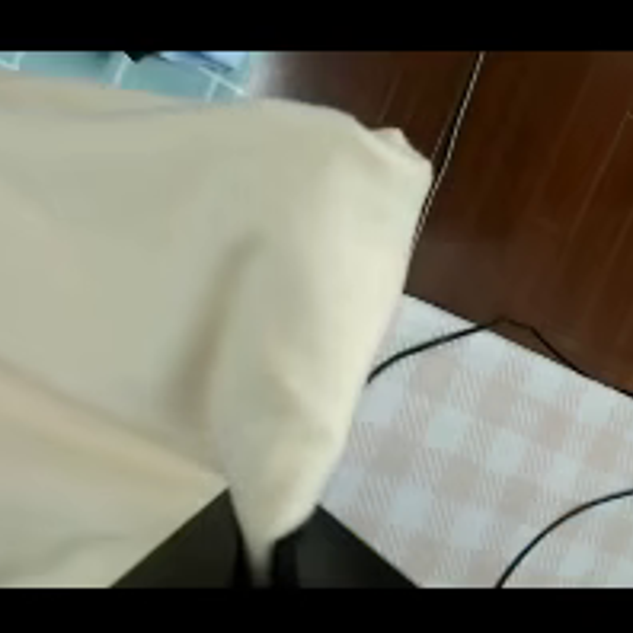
shallower of the spot at x=529, y=241 and the spot at x=161, y=84 ... the spot at x=161, y=84
direct distance the spot at x=570, y=142–the spot at x=407, y=318 ... 21 centimetres
the spot at x=509, y=199 z-depth ... 60 centimetres
measured distance the spot at x=529, y=241 to the spot at x=161, y=84 ... 32 centimetres
the spot at x=612, y=525 depth ... 70 centimetres
viewer distance to the spot at x=570, y=142 ... 62 centimetres
range to the spot at x=407, y=318 ... 56 centimetres
